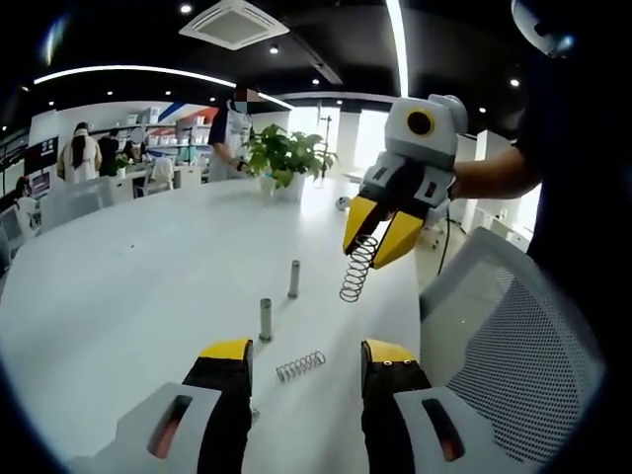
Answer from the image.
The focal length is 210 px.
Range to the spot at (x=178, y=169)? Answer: 2301 millimetres
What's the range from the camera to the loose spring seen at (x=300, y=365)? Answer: 195 millimetres
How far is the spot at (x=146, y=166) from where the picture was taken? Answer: 1820 millimetres
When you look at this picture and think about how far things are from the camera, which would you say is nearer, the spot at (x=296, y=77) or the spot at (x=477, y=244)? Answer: the spot at (x=477, y=244)
